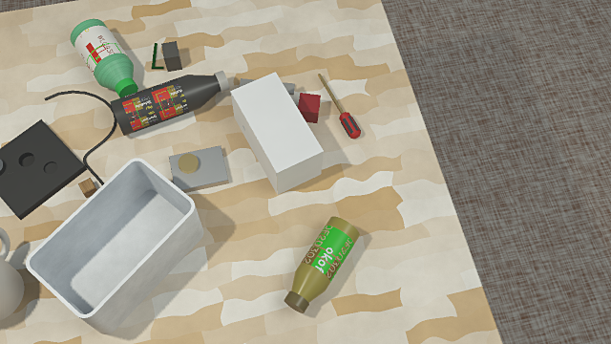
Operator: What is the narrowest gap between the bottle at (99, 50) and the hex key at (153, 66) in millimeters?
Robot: 28 mm
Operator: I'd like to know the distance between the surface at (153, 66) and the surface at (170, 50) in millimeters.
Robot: 44 mm
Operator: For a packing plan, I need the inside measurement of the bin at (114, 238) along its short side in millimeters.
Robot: 101 mm
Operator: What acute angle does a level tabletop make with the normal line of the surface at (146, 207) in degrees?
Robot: 90 deg
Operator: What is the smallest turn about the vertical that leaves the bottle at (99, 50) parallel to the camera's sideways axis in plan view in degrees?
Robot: 54 deg
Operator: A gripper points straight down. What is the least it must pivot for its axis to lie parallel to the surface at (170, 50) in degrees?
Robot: 90 deg
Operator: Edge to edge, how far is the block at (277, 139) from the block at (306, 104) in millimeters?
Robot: 10 mm
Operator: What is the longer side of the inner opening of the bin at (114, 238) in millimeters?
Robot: 178 mm
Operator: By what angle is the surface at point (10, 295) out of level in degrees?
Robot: 88 deg
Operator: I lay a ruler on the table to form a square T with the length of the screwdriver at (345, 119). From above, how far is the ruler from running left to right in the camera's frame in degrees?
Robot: 30 deg
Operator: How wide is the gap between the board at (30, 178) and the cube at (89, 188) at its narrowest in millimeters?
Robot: 18 mm
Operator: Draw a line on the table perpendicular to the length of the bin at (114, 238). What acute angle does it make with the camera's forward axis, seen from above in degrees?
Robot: 51 deg
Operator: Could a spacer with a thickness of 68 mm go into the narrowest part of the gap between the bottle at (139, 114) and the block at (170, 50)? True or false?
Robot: False
